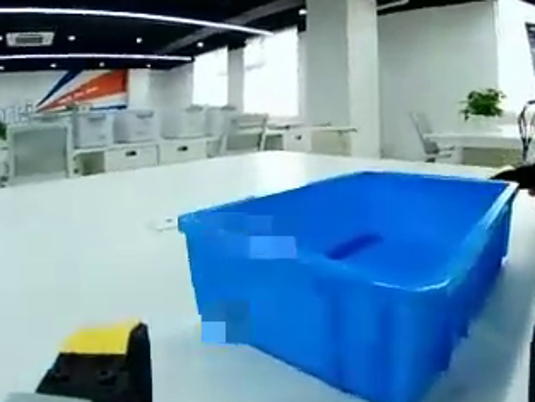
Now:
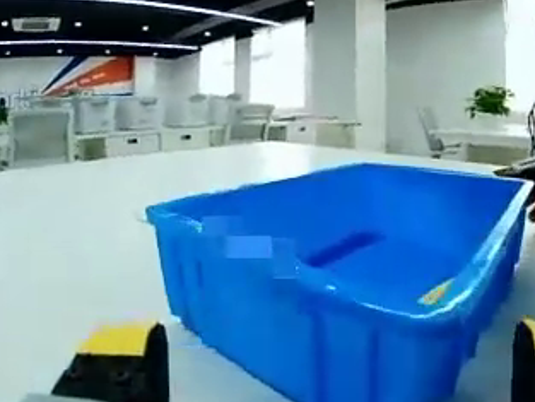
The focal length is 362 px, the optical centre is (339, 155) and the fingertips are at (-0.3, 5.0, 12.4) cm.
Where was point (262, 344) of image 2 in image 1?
[286, 331]
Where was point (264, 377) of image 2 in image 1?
[287, 358]
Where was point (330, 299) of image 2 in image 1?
[347, 282]
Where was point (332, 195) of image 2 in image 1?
[338, 202]
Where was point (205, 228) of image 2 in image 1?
[230, 234]
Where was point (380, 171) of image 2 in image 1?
[380, 178]
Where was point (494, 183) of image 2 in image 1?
[484, 186]
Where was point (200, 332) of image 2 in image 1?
[226, 327]
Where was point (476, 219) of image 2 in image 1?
[466, 217]
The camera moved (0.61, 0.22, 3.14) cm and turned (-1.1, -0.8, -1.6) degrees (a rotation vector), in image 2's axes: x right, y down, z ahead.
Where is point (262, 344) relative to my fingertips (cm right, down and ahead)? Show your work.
In image 1: (286, 331)
Lens distortion: too large to triangulate
Depth ≈ 13.5 cm
Right of the camera ≈ -3.3 cm
Down from the camera ≈ 7.9 cm
Offset = (right, down, depth) - fingertips = (-3.3, 7.9, 13.5) - (-0.3, 5.0, 12.4) = (-3.0, 2.9, 1.1) cm
Would closing now pinch that exact spot? no
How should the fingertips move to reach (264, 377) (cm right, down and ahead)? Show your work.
In image 1: (287, 358)
Lens distortion: too large to triangulate
Depth ≈ 14.3 cm
Right of the camera ≈ -3.5 cm
Down from the camera ≈ 10.3 cm
Offset = (right, down, depth) - fingertips = (-3.5, 10.3, 14.3) - (-0.3, 5.0, 12.4) = (-3.2, 5.3, 1.9) cm
Would closing now pinch that exact spot? no
